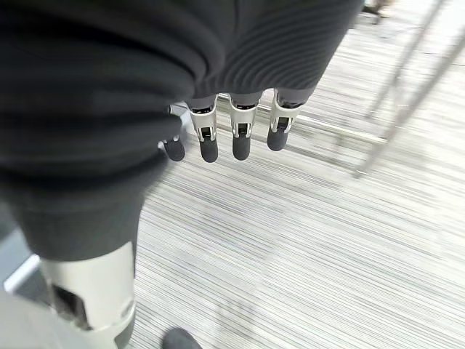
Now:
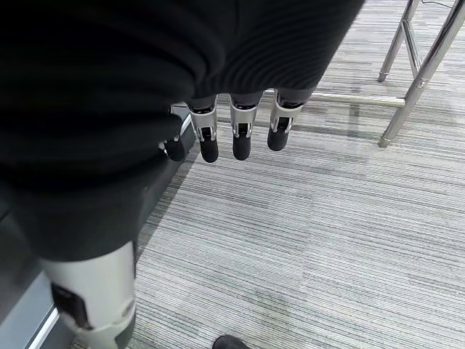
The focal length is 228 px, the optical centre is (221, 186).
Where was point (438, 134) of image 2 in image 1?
[407, 175]
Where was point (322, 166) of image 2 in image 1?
[299, 185]
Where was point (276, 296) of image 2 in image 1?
[231, 297]
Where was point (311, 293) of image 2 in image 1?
[263, 298]
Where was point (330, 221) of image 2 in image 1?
[296, 236]
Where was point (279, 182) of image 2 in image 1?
[257, 193]
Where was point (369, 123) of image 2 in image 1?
[348, 154]
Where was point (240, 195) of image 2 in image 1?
[219, 200]
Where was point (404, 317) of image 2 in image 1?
[340, 332]
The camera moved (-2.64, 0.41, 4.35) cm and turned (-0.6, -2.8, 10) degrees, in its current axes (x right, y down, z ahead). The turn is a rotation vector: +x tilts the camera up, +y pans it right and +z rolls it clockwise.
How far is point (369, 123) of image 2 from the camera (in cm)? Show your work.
Same point in image 1: (348, 154)
Lens distortion: small
Corrected for the turn = (348, 154) rotated by (0.6, 2.8, -10) degrees = (355, 127)
Shift in x = 355 - 369 = -14 px
Pixels from centre = 355 - 221 = 134 px
Depth = (focal length × move right - pixels from centre × move ahead) / shift = (228 × (-2.64) - 134 × 4.35) / (-14) = (-601.92 - 582.9) / (-14) = -1184.82 / (-14) = 84.6 cm
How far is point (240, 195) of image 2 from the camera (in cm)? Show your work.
Same point in image 1: (219, 200)
Lens distortion: small
Corrected for the turn = (219, 200) rotated by (0.6, 2.8, -10) degrees = (232, 197)
Shift in x = 232 - 240 = -8 px, too small to triangulate
Depth ≈ 72.9 cm
